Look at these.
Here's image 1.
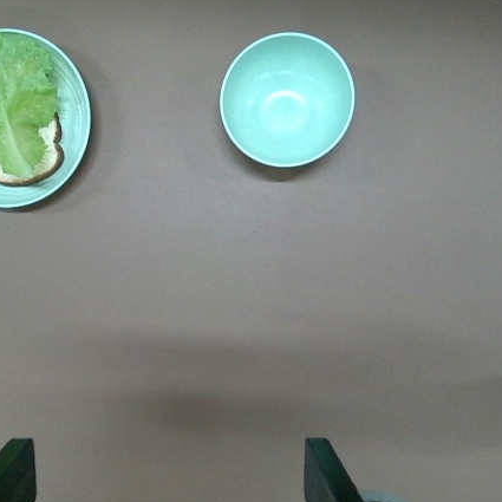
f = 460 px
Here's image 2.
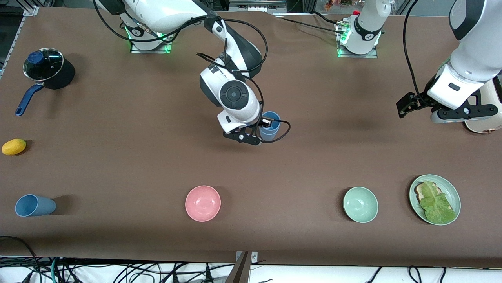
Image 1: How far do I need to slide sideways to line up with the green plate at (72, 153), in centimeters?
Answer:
Left by 13.7 cm
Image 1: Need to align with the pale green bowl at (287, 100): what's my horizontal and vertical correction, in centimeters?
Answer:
Right by 10.6 cm, then up by 22.5 cm
